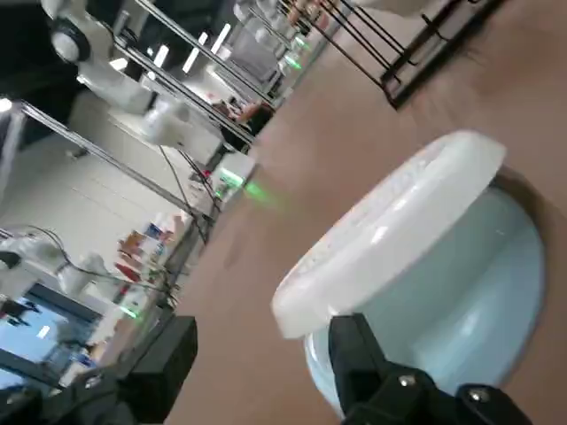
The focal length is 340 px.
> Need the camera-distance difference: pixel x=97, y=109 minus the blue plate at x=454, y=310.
195.2 in
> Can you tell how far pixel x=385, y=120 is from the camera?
17.6 in
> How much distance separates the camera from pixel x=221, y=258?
32.4 in
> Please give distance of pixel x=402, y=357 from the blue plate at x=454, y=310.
1.4 in
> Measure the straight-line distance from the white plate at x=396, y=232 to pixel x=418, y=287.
2.1 in
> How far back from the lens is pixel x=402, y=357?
6.9 in
